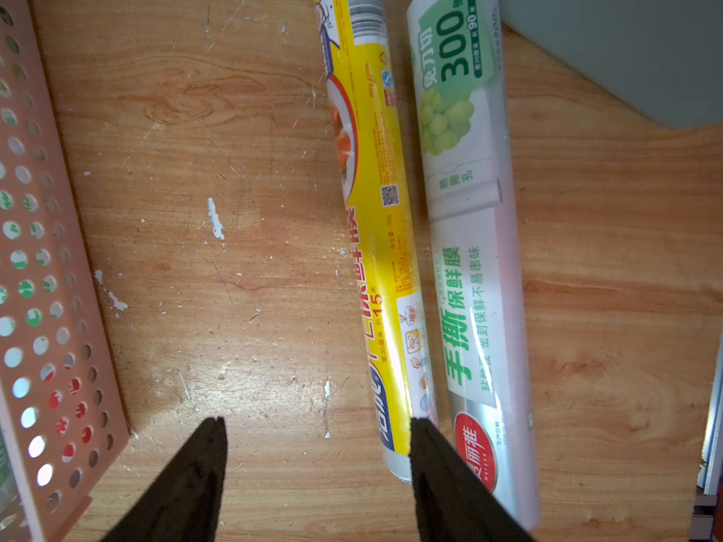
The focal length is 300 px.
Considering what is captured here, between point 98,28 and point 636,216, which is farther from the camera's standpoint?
point 636,216

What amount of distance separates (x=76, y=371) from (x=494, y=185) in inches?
10.35

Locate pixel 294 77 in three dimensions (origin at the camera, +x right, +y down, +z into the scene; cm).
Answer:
(-4.6, -12.2, 19.8)

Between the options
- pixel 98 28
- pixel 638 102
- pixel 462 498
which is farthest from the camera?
pixel 638 102

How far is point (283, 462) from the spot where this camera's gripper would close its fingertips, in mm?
164

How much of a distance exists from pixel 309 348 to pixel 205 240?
4.08 inches

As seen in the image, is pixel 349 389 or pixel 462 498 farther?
pixel 349 389

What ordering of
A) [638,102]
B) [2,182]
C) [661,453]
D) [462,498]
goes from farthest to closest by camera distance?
1. [661,453]
2. [638,102]
3. [2,182]
4. [462,498]

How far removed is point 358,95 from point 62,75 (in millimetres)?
198

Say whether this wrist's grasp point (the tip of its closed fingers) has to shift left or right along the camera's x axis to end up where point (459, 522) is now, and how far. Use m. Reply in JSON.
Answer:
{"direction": "right", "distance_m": 0.032}

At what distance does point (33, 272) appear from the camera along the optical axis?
5.69 inches

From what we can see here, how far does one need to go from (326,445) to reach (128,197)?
0.220 metres

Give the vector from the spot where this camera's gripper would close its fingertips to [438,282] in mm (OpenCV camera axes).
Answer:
(58, -43, 105)

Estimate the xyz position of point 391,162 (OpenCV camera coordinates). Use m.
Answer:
(0.016, -0.058, 0.175)

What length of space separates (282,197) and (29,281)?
14.8cm

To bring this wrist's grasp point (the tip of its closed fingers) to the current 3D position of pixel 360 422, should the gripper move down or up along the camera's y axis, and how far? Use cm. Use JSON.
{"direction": "down", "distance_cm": 5.7}

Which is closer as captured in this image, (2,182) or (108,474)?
(2,182)

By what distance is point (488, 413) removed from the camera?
0.635 ft

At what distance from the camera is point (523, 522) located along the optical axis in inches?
7.96

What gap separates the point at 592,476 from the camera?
0.865 feet

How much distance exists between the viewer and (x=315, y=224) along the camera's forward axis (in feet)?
0.692

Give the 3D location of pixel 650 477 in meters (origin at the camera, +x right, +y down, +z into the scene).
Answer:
(0.223, 0.150, 0.271)

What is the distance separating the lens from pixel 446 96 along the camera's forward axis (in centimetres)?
17.1

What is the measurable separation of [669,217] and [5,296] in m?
0.412

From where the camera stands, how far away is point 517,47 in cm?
21.7

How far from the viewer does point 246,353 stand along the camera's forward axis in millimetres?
214

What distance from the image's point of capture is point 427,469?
8.5cm
